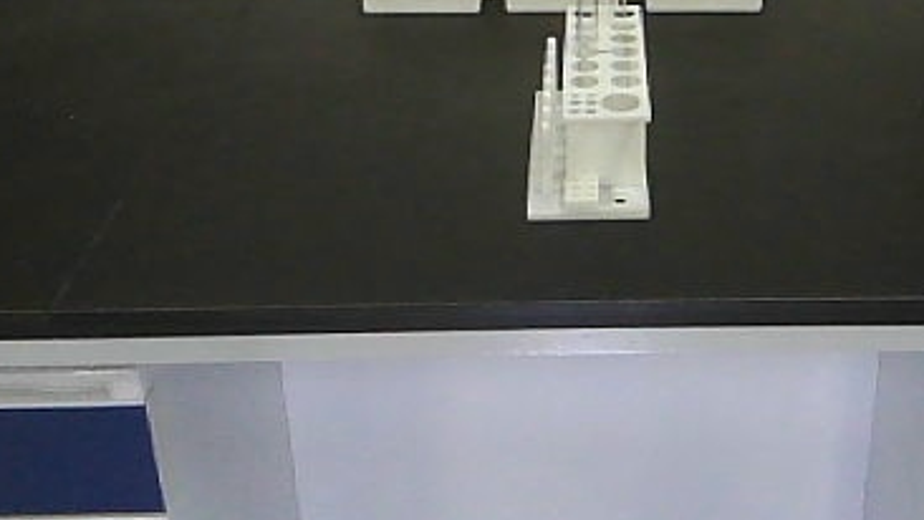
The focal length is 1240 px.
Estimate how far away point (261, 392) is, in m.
1.282
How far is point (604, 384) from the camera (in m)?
1.394
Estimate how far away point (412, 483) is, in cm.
145.4
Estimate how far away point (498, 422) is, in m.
1.412
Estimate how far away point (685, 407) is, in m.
1.412
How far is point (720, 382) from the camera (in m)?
1.393
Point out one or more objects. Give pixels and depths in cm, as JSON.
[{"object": "large clear test tube", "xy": [589, 23], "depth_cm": 106.4}, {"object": "white test tube rack", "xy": [586, 124], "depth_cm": 97.6}]
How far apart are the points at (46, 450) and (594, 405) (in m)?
0.605
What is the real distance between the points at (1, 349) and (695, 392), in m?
0.737
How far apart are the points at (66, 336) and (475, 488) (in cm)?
64.5
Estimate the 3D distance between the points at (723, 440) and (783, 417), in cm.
7.5
